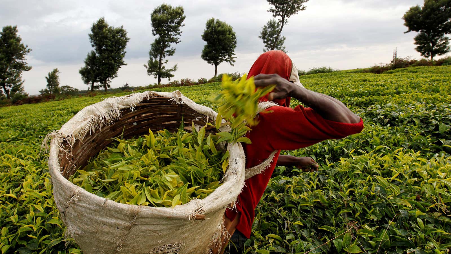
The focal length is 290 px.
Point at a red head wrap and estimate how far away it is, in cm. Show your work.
Position in the image: (272, 68)
Opposite edges: (268, 51), (282, 105)
Size in pixels = √((282 - 268)² + (105 - 51)²) = 56 px
Actual size ≈ 25.6 cm
Depth = focal length × actual size / size in pixels = 290 × 25.6 / 56 = 132.6 cm
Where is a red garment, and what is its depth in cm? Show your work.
Position in the image: (279, 138)
Opposite edges: (239, 230), (290, 61)
Size in pixels = √((290 - 239)² + (230 - 61)²) = 177 px
Actual size ≈ 73.7 cm
Depth = focal length × actual size / size in pixels = 290 × 73.7 / 177 = 120.8 cm
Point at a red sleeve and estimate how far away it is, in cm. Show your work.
Position in the image: (299, 127)
Opposite edges: (253, 127), (362, 129)
Size in pixels = √((362 - 253)² + (129 - 127)²) = 109 px
Actual size ≈ 42.9 cm
Depth = focal length × actual size / size in pixels = 290 × 42.9 / 109 = 114.1 cm
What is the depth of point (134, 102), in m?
1.549
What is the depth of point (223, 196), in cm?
96.5
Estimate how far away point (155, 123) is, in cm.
171.8
